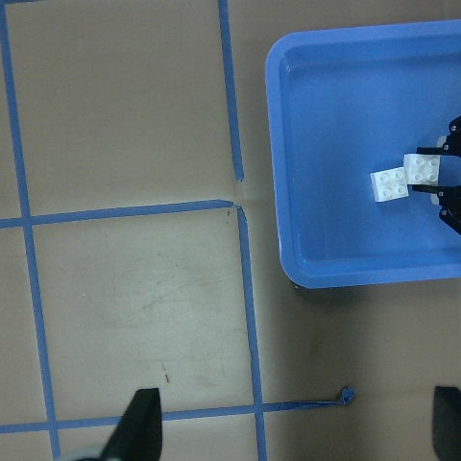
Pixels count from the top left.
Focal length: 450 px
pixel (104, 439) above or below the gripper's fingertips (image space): below
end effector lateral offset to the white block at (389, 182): right 4.7 in
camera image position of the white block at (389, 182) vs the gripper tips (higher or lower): higher
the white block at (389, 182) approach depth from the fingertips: 12.9 in
